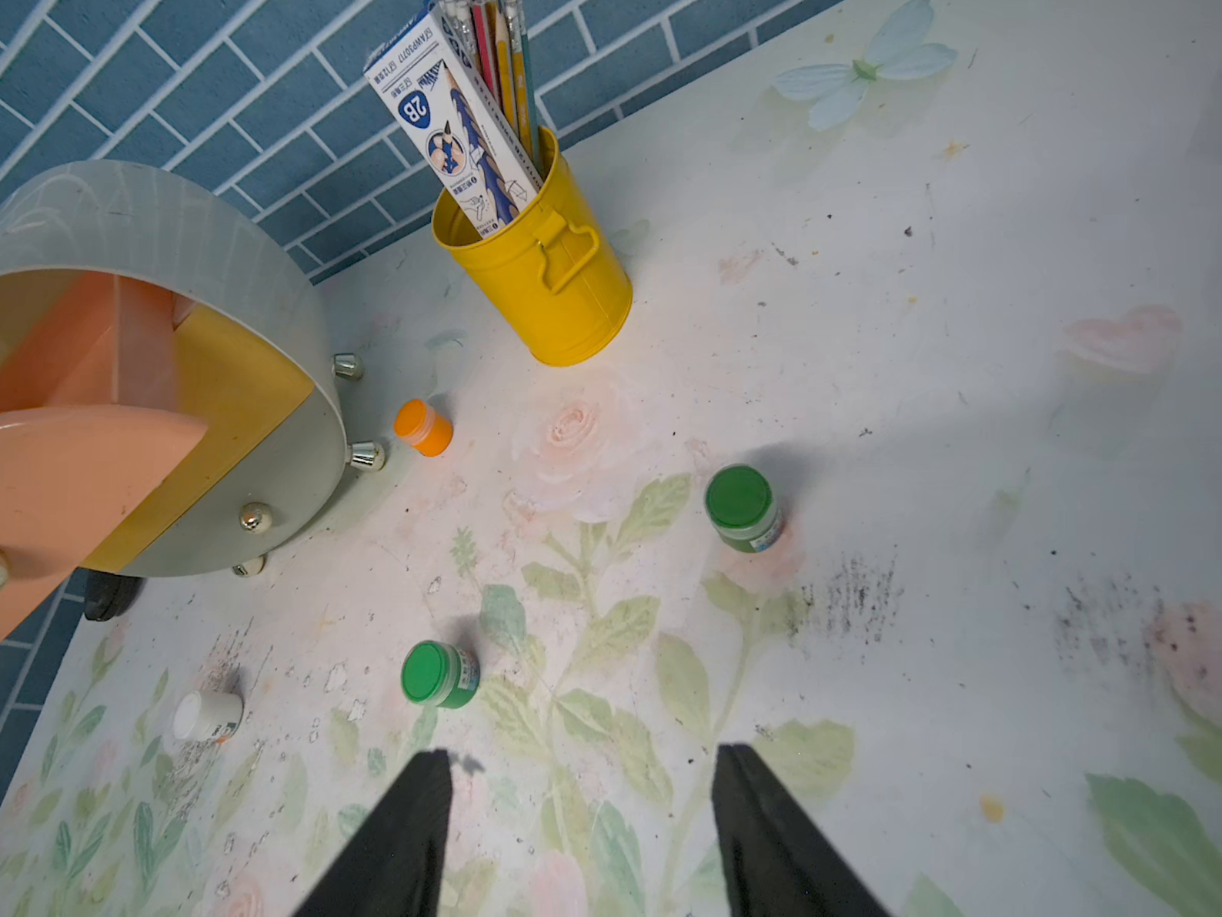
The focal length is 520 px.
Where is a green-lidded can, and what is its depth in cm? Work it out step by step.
Position in the image: (439, 671)
Endpoints: (402, 669), (479, 679)
Apparent span = √((479 - 402)² + (679 - 669)²) = 78 px
Real span ≈ 4.6 cm
Depth = focal length × real span / apparent span = 520 × 4.6 / 78 = 30.7 cm
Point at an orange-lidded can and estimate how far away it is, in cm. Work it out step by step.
Position in the image: (424, 427)
Endpoints: (399, 410), (447, 445)
Apparent span = √((447 - 399)² + (445 - 410)²) = 59 px
Real span ≈ 4.5 cm
Depth = focal length × real span / apparent span = 520 × 4.5 / 59 = 39.7 cm
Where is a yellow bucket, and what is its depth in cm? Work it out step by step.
Position in the image: (547, 270)
Endpoints: (485, 293), (596, 223)
Apparent span = √((596 - 485)² + (293 - 223)²) = 131 px
Real span ≈ 8.2 cm
Depth = focal length × real span / apparent span = 520 × 8.2 / 131 = 32.5 cm
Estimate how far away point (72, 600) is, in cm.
68.9
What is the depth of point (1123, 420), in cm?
22.2
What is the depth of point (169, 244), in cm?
32.7
